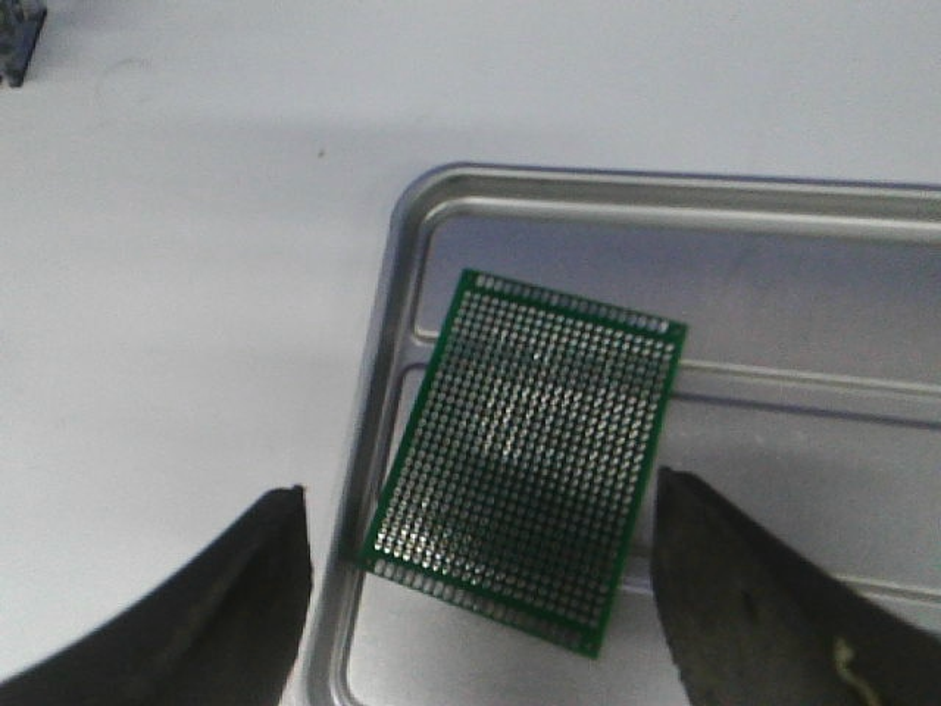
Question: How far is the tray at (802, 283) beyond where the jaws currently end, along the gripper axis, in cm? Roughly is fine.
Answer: Estimated 8cm.

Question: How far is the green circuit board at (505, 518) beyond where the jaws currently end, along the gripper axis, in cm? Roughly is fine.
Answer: Estimated 5cm.

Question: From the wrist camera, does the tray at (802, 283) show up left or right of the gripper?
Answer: My answer: right.

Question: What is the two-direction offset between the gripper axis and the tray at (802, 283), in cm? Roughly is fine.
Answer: Shift 8cm right and 2cm up.

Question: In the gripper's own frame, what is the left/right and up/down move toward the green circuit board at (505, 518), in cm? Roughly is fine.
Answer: You'd move 1cm right and 3cm down.

